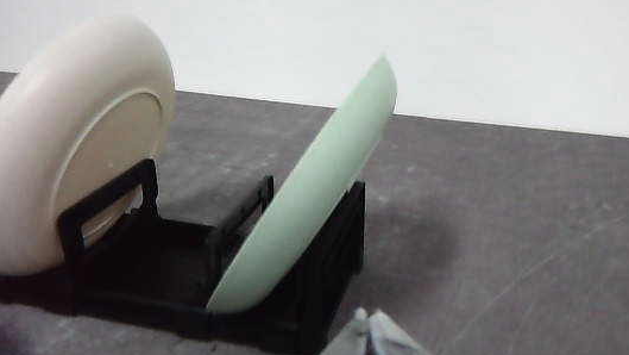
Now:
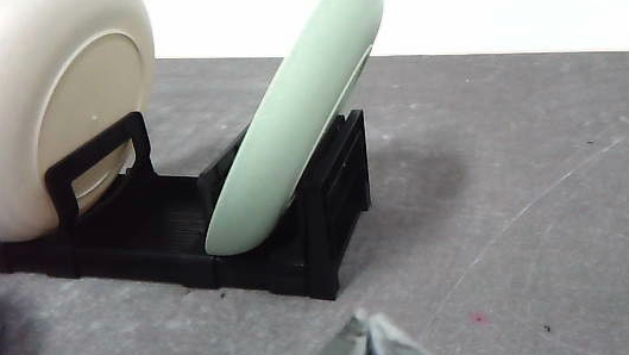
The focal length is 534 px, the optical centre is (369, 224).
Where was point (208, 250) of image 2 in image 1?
[209, 307]
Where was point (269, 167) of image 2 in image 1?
[278, 244]
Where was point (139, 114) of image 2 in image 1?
[152, 162]
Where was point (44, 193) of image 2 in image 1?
[54, 235]
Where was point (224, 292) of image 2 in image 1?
[215, 345]
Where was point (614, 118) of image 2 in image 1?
[597, 204]
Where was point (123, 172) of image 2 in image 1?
[128, 211]
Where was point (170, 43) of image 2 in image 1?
[181, 78]
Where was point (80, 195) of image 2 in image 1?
[86, 236]
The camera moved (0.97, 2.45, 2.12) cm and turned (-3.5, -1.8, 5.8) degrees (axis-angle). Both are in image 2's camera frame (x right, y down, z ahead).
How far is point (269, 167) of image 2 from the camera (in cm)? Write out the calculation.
Same point in image 1: (278, 244)
Lens distortion: small
Without the rotation = (278, 244) rotated by (3.5, 1.8, -5.8) degrees = (296, 220)
Disparity in y = 220 − 167 = 53 px
Pixels from centre = 220 − 224 = -4 px
Depth = (focal length × move down − pixels from centre × move ahead) ÷ disparity = (534 × 2.45 − (-4) × 2.12) ÷ 53 = (1308.3 − (-8.48)) ÷ 53 = 1316.78 ÷ 53 = 24.8 cm
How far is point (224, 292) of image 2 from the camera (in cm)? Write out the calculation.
Same point in image 1: (215, 345)
Lens distortion: small
Without the rotation = (215, 345) rotated by (3.5, 1.8, -5.8) degrees = (246, 324)
Disparity in y = 324 − 292 = 32 px
Pixels from centre = 324 − 224 = 100 px
Depth = (focal length × move down − pixels from centre × move ahead) ÷ disparity = (534 × 2.45 − 100 × 2.12) ÷ 32 = (1308.3 − 212) ÷ 32 = 1096.3 ÷ 32 = 34.3 cm
